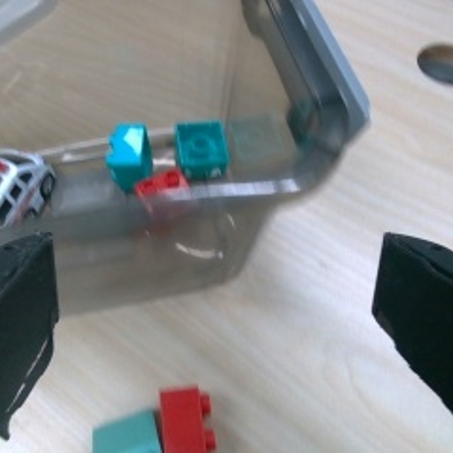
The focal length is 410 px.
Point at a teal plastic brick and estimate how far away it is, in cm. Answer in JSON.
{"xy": [202, 148], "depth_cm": 27.5}
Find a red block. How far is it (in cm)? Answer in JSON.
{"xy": [185, 404], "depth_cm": 19.2}
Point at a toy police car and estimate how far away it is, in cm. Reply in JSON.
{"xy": [4, 187], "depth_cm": 24.2}
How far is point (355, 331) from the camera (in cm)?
23.5
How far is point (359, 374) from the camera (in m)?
0.224
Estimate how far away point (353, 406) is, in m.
0.216
